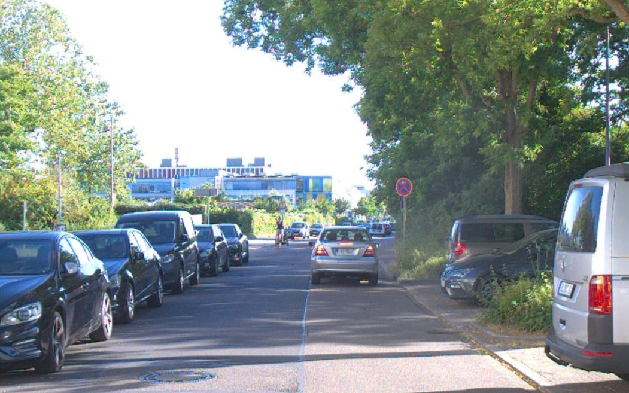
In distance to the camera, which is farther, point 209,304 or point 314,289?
point 314,289

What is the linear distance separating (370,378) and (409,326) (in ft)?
16.9

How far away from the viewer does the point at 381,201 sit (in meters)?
56.1

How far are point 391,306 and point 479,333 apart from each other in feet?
16.0

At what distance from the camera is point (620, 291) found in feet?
26.4

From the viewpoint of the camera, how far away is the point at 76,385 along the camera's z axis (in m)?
9.38

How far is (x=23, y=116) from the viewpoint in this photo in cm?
5350

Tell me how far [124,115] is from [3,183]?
1893cm

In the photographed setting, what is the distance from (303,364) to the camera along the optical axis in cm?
1075

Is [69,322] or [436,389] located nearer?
[436,389]

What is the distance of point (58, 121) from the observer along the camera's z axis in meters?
57.7

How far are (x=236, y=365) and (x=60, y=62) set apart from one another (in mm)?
51903

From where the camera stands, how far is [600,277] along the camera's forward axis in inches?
319

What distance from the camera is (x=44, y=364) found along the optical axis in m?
10.00

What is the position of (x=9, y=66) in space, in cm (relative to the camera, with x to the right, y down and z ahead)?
(-1805, -734, 5771)

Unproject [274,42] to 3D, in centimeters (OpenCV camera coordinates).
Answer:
(-117, -431, 2849)

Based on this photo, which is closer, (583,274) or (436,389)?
(583,274)

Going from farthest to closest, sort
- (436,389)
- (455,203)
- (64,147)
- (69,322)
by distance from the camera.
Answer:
(64,147), (455,203), (69,322), (436,389)

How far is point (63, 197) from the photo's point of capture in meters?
57.7

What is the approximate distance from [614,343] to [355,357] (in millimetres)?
3850

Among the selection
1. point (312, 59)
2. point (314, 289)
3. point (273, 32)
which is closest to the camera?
point (314, 289)

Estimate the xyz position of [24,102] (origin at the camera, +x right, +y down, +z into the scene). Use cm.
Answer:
(-1567, -483, 5243)

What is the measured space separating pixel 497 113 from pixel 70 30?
41842 mm
